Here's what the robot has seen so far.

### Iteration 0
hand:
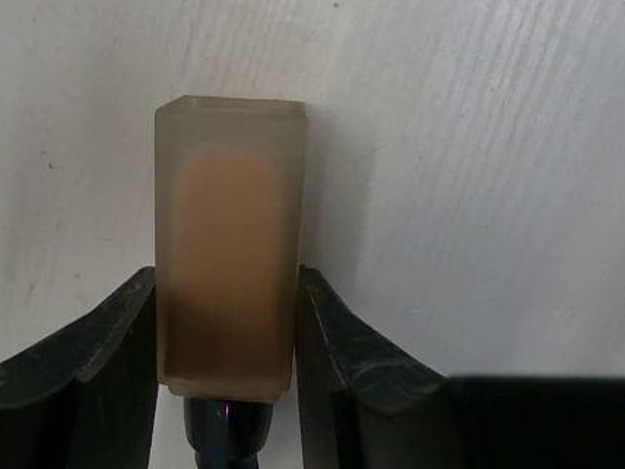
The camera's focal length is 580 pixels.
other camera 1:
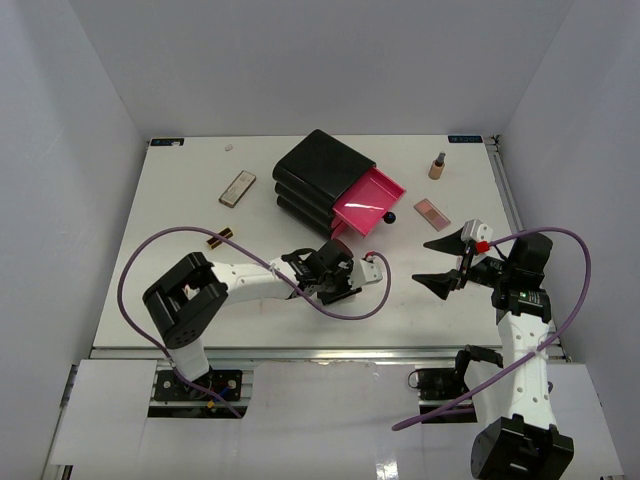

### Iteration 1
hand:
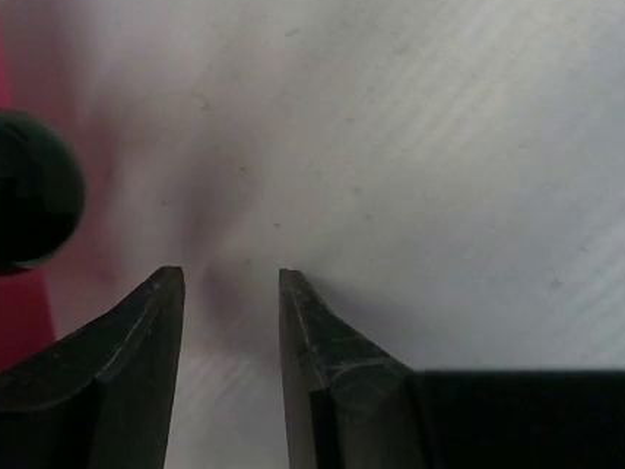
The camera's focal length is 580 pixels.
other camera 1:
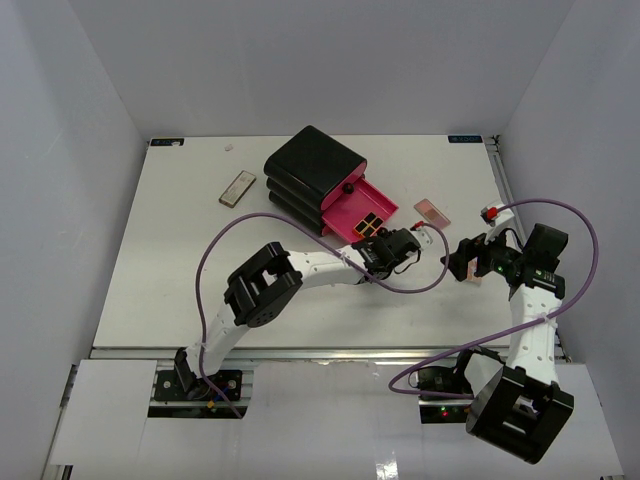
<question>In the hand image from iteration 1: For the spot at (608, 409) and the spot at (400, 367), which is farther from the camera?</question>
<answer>the spot at (400, 367)</answer>
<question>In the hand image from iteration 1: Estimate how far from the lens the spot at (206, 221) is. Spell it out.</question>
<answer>one hundred sixty-two millimetres</answer>
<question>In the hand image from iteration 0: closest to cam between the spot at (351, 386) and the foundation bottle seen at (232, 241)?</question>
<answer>the spot at (351, 386)</answer>
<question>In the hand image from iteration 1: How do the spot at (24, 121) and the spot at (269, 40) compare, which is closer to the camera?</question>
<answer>the spot at (24, 121)</answer>
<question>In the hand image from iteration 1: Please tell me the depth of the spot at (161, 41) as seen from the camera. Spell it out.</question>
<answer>one hundred fifty-six millimetres</answer>
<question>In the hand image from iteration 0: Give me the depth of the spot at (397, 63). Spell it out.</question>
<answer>one hundred forty millimetres</answer>
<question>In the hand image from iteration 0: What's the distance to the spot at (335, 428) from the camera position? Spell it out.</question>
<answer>sixty-nine millimetres</answer>
